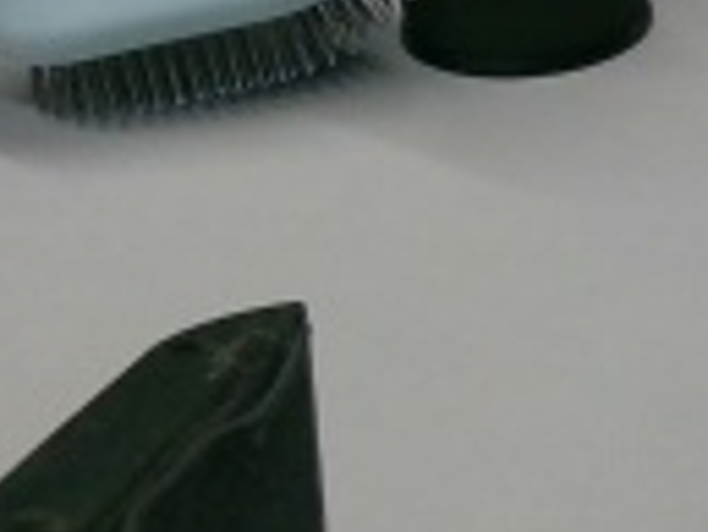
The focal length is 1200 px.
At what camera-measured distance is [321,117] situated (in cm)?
36.7

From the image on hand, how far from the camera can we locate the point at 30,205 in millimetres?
350

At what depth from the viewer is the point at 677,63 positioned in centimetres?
36.1

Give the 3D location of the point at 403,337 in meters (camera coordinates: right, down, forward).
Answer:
(0.012, 0.016, 0.271)

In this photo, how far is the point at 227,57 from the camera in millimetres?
377

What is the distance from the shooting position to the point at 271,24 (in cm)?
37.3

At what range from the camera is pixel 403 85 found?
0.38 metres

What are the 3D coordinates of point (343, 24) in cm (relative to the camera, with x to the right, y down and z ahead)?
(-0.1, -7.4, 38.0)

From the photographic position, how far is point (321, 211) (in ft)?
1.05

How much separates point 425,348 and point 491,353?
1.5 centimetres

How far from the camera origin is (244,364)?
0.279 feet

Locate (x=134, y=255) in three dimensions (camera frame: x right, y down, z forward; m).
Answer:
(-0.051, -0.003, 0.319)

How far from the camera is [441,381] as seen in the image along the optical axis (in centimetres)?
25.6

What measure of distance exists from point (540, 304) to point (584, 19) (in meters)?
0.13
